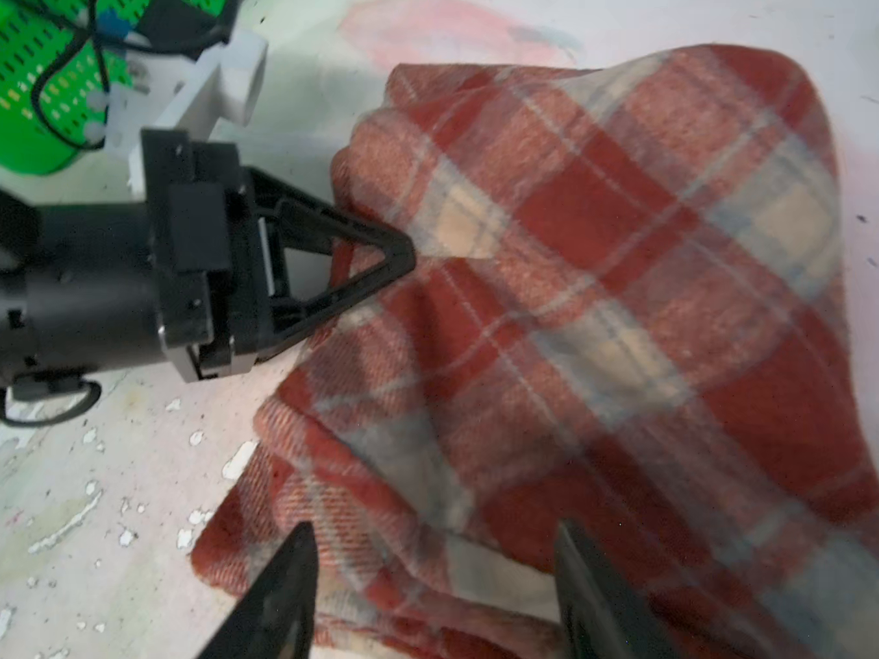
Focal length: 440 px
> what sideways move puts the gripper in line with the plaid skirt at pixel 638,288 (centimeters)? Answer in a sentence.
I need to move sideways to line up with the plaid skirt at pixel 638,288, and the move is 7.7 cm right.
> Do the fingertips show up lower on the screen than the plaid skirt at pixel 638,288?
Yes.
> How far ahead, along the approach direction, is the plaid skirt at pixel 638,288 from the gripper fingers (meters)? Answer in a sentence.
To be level with the plaid skirt at pixel 638,288, the gripper must still advance 0.079 m.
